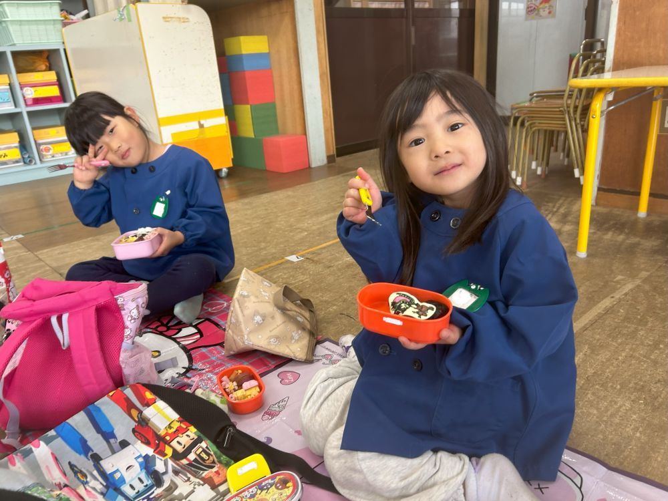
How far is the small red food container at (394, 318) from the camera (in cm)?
74.8
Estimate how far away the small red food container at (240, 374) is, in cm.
122.3
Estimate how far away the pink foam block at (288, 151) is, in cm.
384.4
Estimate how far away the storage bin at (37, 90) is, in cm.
434.4
